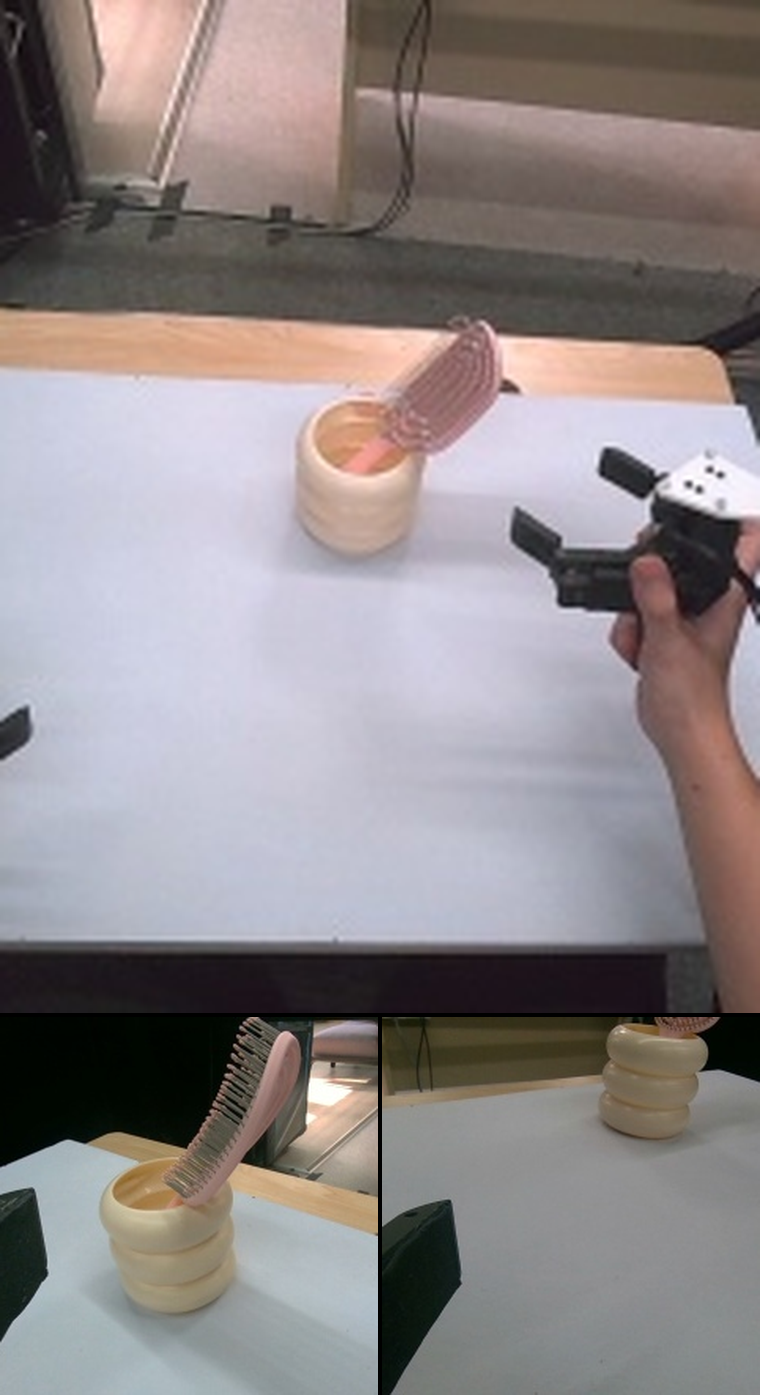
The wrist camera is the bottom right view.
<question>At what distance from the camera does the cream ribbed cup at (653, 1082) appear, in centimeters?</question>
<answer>32.7 centimeters</answer>
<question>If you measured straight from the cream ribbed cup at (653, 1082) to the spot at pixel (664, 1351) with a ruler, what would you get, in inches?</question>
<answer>10.0 inches</answer>
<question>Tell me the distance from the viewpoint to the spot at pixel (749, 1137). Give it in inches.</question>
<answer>15.7 inches</answer>
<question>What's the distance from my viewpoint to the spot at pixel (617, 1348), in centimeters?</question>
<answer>16.2 centimeters</answer>
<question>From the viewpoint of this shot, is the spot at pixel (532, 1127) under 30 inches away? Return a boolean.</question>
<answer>true</answer>
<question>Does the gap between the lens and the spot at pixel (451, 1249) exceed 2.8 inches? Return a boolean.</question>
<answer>true</answer>
